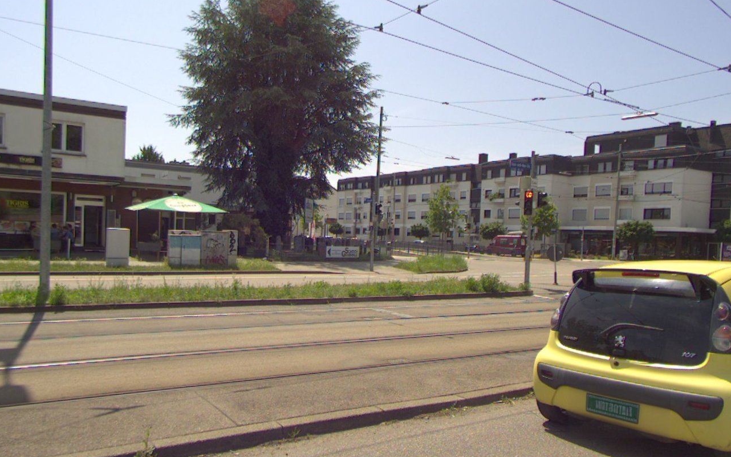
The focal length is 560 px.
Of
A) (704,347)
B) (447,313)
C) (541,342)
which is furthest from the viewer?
(447,313)

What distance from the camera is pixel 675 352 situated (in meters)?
4.12

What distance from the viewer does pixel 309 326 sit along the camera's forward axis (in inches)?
349

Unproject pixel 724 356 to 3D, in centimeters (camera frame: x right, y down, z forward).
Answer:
(239, 83, 398)

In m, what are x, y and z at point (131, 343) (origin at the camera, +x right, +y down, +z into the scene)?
(-3.01, 1.42, 6.91)

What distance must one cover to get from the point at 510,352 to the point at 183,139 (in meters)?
34.0

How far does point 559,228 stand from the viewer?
75.8 m

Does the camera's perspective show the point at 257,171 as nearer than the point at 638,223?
Yes

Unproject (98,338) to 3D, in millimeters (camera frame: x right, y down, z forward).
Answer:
(-3490, 1375, 7004)

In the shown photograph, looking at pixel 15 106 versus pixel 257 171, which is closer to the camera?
pixel 15 106

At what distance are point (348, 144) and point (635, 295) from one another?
31249 millimetres

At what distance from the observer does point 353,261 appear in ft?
94.9

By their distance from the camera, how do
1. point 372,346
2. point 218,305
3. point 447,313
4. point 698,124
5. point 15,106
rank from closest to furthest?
point 372,346 → point 218,305 → point 447,313 → point 15,106 → point 698,124

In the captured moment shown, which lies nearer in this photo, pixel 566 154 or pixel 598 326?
pixel 598 326

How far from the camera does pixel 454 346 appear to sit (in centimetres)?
790

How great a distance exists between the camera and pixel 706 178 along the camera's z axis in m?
69.6

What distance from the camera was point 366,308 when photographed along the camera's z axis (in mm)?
11397

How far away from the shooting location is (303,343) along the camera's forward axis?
7.46 m

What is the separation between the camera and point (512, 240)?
224 ft

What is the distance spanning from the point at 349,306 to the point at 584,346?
711 cm

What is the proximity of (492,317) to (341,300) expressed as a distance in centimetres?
332

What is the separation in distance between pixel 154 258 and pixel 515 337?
17.7 meters

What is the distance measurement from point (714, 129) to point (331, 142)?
178 feet
